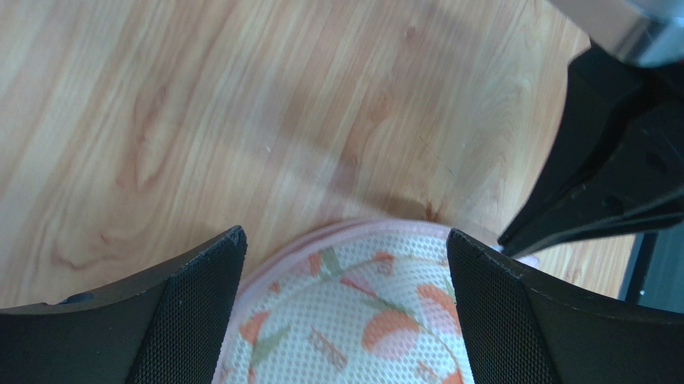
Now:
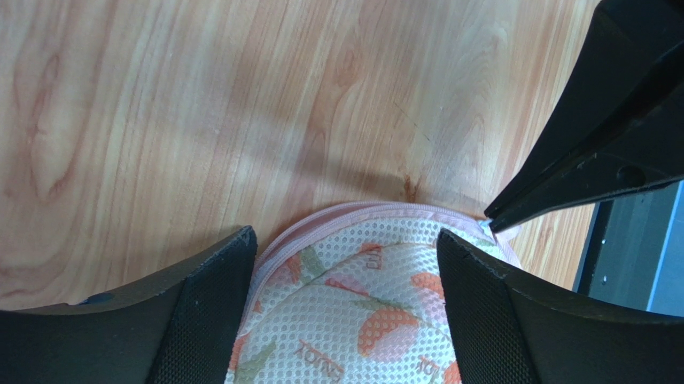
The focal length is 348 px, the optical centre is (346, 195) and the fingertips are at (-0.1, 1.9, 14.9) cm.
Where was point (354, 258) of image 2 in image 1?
[368, 263]
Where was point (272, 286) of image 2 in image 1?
[293, 274]
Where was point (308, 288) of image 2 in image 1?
[324, 282]
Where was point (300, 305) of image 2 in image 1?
[315, 296]
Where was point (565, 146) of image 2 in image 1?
[561, 179]
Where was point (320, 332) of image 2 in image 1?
[330, 323]
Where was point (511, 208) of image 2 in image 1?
[519, 236]
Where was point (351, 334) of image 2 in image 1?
[357, 329]
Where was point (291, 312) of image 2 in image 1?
[307, 301]
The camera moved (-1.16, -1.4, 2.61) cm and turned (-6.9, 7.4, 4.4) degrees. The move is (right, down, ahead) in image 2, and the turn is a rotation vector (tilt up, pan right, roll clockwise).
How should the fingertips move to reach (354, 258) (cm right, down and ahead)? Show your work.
In image 1: (368, 263)
Lens distortion: small
Corrected for the turn = (368, 263) rotated by (6.9, -7.4, -4.4) degrees = (326, 220)
Shift in y = 220 − 258 = -38 px
Pixels from centre = 220 − 195 = 25 px
Depth = (focal length × move down − pixels from centre × move ahead) / shift = (348 × (-1.4) − 25 × 2.61) / (-38) = (-487.2 − 65.25) / (-38) = -552.45 / (-38) = 14.5 cm
Right of the camera = (x − centre x) × depth / focal length = (354 − 346) × 14.5 / 348 = 0.3 cm
Down from the camera = (y − centre y) × depth / focal length = (258 − 195) × 14.5 / 348 = 2.6 cm
From the fingertips = (right, down, depth) − fingertips = (0.3, 2.6, 14.5) − (-0.1, 1.9, 14.9) = (0.4, 0.7, -0.4) cm
Between the fingers? yes
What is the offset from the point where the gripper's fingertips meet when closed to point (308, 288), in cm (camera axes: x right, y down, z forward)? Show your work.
In image 1: (324, 282)
Lens distortion: small
Corrected for the turn = (324, 282) rotated by (6.9, -7.4, -4.4) degrees = (284, 243)
Shift in y = 243 − 288 = -45 px
Pixels from centre = 243 − 195 = 48 px
Depth = (focal length × move down − pixels from centre × move ahead) / shift = (348 × (-1.4) − 48 × 2.61) / (-45) = (-487.2 − 125.28) / (-45) = -612.48 / (-45) = 13.6 cm
Right of the camera = (x − centre x) × depth / focal length = (308 − 346) × 13.6 / 348 = -1.5 cm
Down from the camera = (y − centre y) × depth / focal length = (288 − 195) × 13.6 / 348 = 3.6 cm
From the fingertips = (right, down, depth) − fingertips = (-1.5, 3.6, 13.6) − (-0.1, 1.9, 14.9) = (-1.4, 1.7, -1.3) cm
Between the fingers? yes
